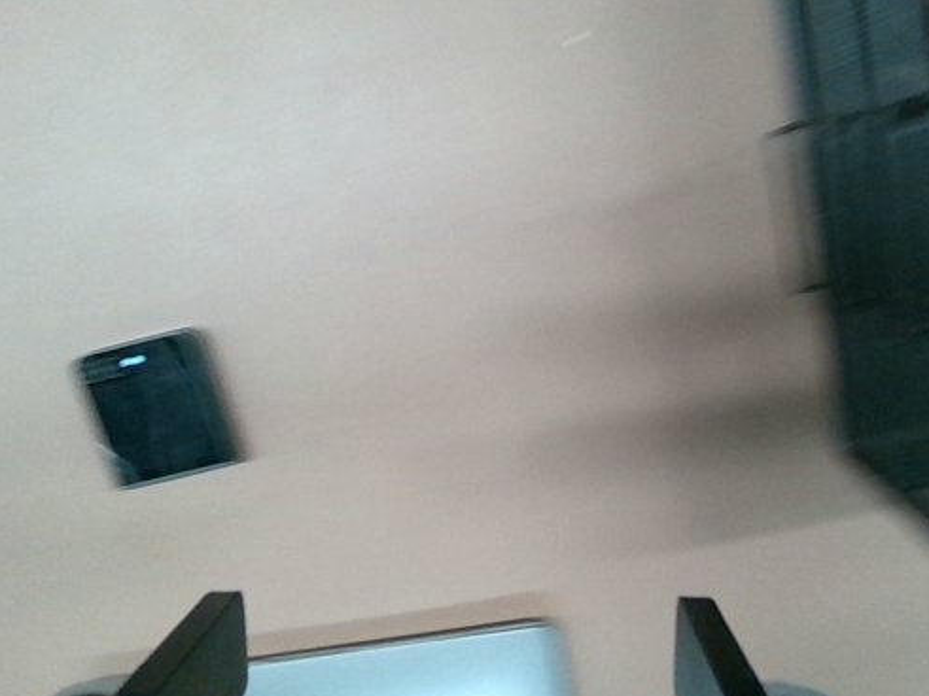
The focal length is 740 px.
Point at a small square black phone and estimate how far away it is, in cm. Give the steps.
Pixel: (152, 388)
Endpoints: (135, 341), (178, 476)
Apparent size = √((178 - 135)² + (476 - 341)²) = 142 px
Physical size ≈ 8.4 cm
Distance from the camera = focal length × physical size / apparent size = 740 × 8.4 / 142 = 43.8 cm
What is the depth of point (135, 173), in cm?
40.2
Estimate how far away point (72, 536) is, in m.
0.45
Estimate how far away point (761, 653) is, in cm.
46.1
